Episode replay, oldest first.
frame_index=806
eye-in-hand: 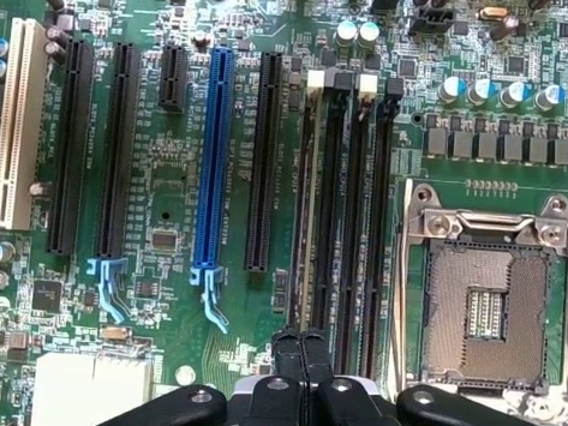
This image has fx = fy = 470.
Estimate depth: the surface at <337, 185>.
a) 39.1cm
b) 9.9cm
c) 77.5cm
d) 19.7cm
d) 19.7cm
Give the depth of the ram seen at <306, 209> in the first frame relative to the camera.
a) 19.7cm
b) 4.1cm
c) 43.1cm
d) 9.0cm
a) 19.7cm
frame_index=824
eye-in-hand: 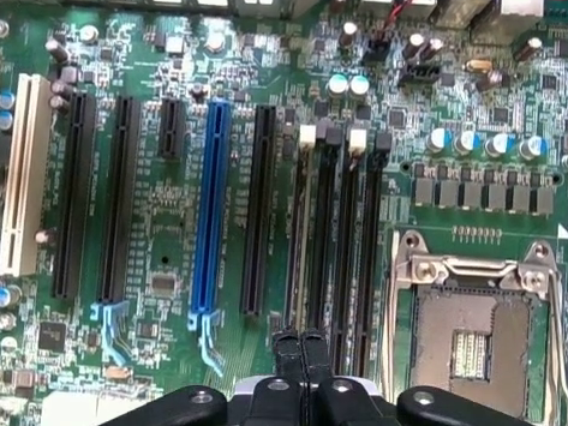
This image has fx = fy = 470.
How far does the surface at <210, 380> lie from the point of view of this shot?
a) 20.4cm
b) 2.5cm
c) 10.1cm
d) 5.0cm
a) 20.4cm
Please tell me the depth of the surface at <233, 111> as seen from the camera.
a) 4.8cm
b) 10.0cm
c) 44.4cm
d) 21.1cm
d) 21.1cm
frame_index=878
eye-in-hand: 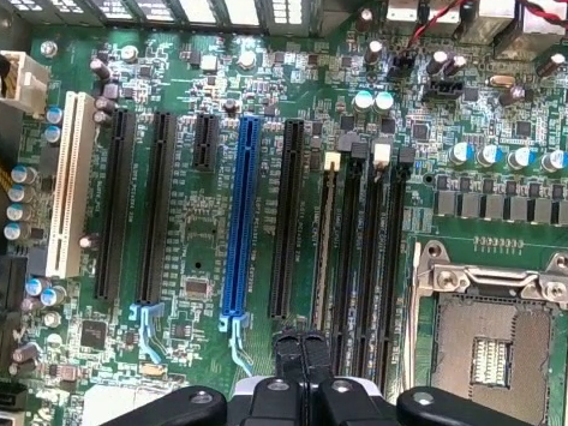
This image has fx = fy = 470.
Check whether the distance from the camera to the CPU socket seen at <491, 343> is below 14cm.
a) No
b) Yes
a) No
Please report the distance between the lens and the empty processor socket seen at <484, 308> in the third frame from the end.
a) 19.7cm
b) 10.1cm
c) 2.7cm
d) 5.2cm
a) 19.7cm
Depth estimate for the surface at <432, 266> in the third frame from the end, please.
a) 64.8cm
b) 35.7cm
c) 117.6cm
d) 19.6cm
d) 19.6cm
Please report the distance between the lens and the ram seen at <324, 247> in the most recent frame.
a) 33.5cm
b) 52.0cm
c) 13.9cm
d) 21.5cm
d) 21.5cm
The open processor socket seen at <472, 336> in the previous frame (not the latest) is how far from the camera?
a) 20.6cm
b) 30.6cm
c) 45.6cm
a) 20.6cm
